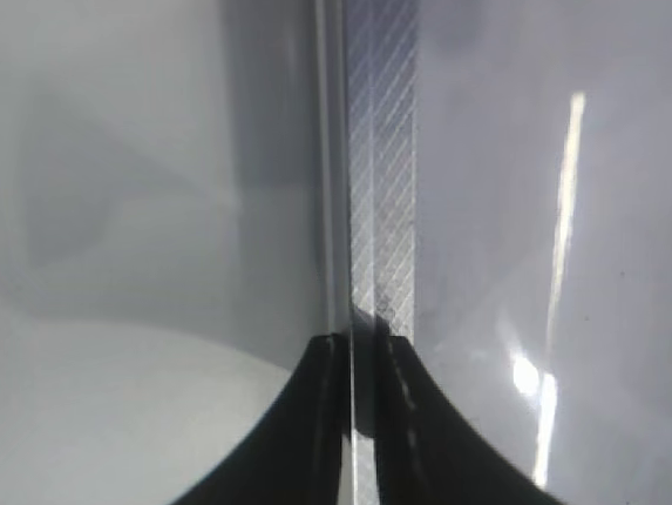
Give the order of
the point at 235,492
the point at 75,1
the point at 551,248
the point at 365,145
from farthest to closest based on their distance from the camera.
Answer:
1. the point at 551,248
2. the point at 365,145
3. the point at 75,1
4. the point at 235,492

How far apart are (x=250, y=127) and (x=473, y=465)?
0.067 m

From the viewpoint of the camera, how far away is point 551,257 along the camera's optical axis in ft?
0.447

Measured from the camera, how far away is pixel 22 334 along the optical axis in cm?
10.1

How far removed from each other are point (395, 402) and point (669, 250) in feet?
0.322

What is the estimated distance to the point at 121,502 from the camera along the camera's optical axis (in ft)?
0.384

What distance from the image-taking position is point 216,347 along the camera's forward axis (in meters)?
0.115

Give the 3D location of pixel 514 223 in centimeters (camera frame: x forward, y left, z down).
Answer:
(13.0, -4.0, -0.7)

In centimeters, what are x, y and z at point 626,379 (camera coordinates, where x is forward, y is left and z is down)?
(15.7, -7.9, 3.4)

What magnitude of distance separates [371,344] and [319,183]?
1.37 inches

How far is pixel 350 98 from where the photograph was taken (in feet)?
0.353

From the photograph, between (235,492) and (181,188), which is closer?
(235,492)

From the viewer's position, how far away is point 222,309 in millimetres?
113

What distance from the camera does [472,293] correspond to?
0.132 meters

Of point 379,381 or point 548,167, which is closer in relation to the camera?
point 379,381

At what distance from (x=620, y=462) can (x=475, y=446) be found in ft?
0.370

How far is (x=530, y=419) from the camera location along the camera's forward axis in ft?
0.494

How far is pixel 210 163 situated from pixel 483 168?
0.189 feet

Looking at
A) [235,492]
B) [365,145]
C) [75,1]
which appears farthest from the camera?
[365,145]

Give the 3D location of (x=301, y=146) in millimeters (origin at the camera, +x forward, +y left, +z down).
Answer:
(110, 7, -20)

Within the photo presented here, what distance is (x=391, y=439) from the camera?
0.088 m

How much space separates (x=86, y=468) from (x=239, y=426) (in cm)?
2.9

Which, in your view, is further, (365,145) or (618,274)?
(618,274)
